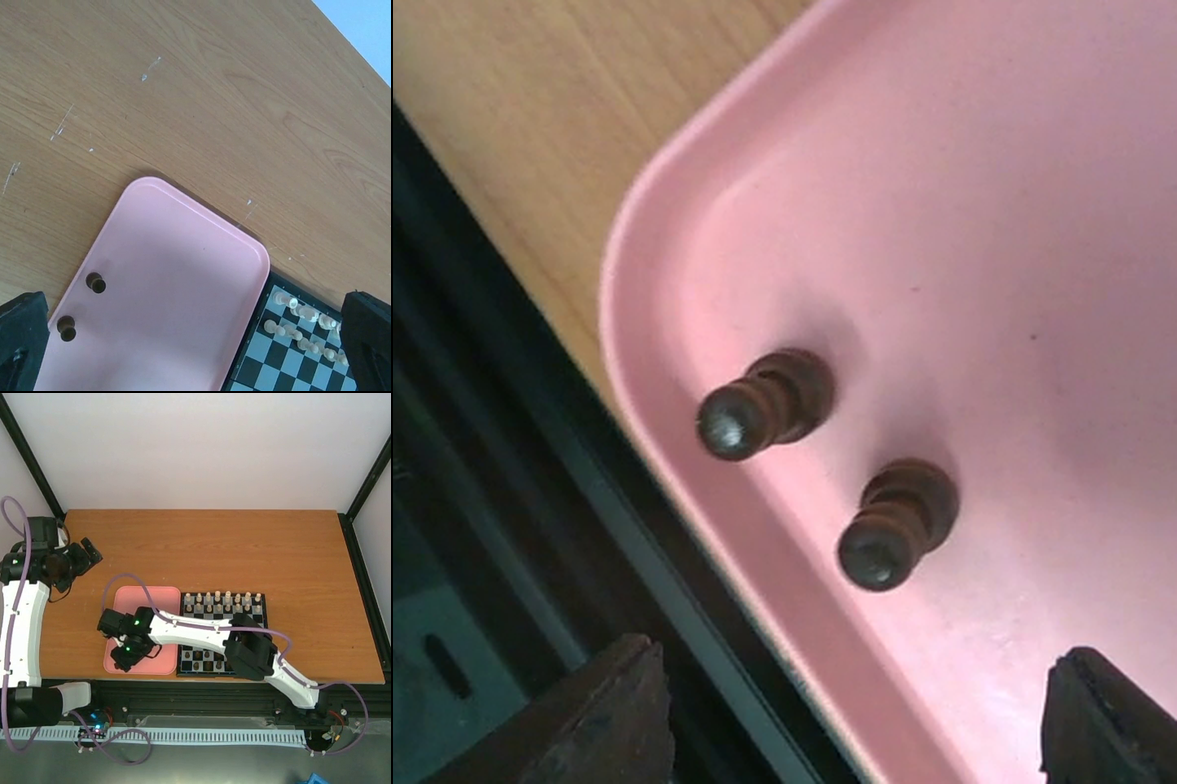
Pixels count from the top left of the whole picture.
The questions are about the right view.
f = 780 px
Q: how far ahead of the gripper tips is the pink tray at (1174, 233) along its axis
No need to be exact. Say it as you would aloud.
A: forty millimetres
Q: Euclidean distance, fingertips → the black frame rail at (503, 562)? No need to be exact. Say it as you would aloud.
A: one hundred three millimetres
Q: Aligning with the pink tray at (1174, 233). Lateral correction? Vertical correction? No need to be exact. Say it as you would aloud.
A: forty-four millimetres to the right and forty-seven millimetres up
